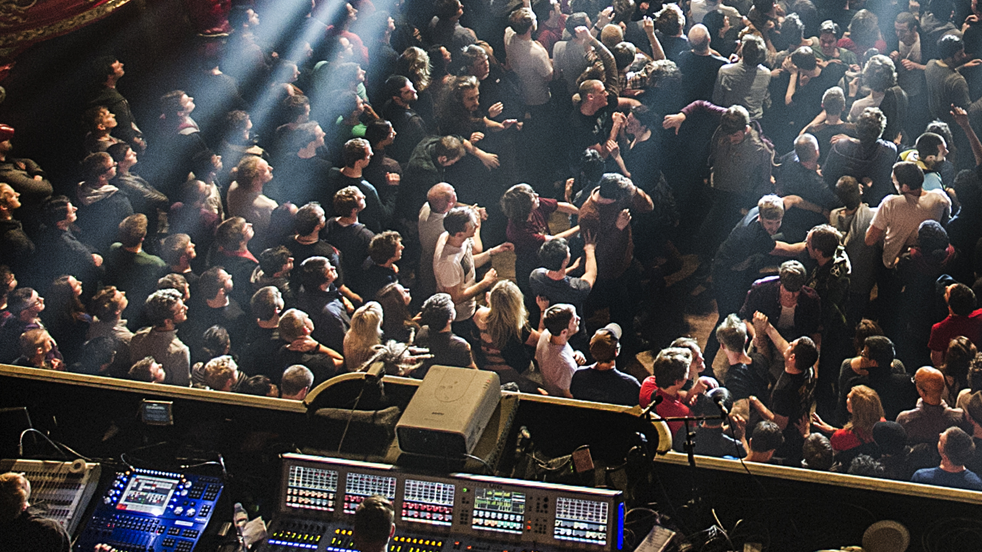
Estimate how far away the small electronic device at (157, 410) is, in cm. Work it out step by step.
Edges: (140, 413), (172, 413)
True span: about 16.7 cm
Span in the image = 172 - 140 = 32 px
Focal length: about 990 px
Depth = focal length * true span / span in the image = 990 * 16.7 / 32 = 516.7 cm
